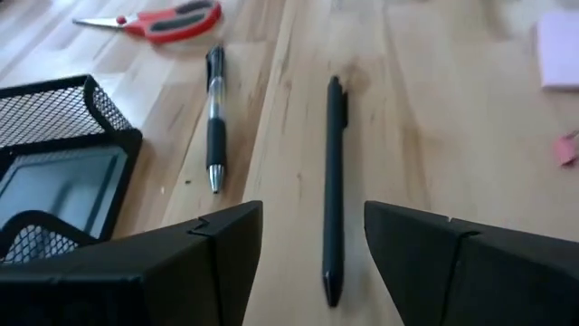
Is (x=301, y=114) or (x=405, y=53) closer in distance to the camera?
(x=301, y=114)

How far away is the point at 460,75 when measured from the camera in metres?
0.203

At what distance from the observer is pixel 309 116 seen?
0.201 meters

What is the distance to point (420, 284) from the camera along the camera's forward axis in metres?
0.078

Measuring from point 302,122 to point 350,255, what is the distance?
9.4 centimetres

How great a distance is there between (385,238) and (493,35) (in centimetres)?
21.5

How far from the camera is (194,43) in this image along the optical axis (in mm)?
274

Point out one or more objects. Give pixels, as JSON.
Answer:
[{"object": "clear barrel", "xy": [214, 118]}]

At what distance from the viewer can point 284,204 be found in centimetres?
16.5

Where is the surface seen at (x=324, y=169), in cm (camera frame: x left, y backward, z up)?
(-2.0, -17.4, -0.3)

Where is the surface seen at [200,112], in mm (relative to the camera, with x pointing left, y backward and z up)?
(68, -219, 39)

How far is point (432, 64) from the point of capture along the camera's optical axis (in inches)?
8.37

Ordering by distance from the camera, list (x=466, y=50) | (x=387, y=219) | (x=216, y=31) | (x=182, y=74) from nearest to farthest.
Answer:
1. (x=387, y=219)
2. (x=466, y=50)
3. (x=182, y=74)
4. (x=216, y=31)

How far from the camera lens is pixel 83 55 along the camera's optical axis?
0.962 ft

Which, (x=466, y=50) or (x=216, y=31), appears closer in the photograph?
(x=466, y=50)

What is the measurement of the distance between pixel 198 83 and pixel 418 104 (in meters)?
0.168

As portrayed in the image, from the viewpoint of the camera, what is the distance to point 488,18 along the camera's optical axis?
0.234 metres

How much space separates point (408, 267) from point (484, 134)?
13.0 cm
